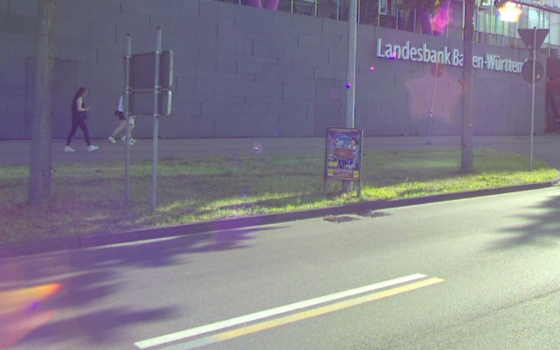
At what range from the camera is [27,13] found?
18005mm

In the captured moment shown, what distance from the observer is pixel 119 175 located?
11.7 m

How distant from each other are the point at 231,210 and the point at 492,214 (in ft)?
12.9

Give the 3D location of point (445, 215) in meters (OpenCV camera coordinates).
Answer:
(2.48, 0.58, 9.11)

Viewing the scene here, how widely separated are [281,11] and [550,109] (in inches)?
1042

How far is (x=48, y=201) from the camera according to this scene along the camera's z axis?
8.32 meters

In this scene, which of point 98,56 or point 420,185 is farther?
point 98,56

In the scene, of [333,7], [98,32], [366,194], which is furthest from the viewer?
[333,7]

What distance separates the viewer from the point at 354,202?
376 inches

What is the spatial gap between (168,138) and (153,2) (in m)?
4.50

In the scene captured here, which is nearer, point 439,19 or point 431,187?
point 431,187

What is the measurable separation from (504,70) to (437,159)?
1905cm

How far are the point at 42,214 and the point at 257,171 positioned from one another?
19.3 feet

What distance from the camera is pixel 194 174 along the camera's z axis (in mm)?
12376

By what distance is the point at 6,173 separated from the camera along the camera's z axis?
37.8 ft

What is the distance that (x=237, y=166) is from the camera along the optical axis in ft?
46.1

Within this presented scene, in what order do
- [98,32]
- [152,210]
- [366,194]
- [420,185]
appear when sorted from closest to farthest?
[152,210] → [366,194] → [420,185] → [98,32]

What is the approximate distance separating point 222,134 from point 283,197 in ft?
43.4

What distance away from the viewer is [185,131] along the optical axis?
71.3 ft

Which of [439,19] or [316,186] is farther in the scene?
[439,19]

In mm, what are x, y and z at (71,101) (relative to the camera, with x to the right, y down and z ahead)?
(-5368, -1821, 15729)

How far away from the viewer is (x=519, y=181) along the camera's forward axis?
12.8 m

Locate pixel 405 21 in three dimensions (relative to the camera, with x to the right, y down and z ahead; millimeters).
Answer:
(6400, -7510, 30222)
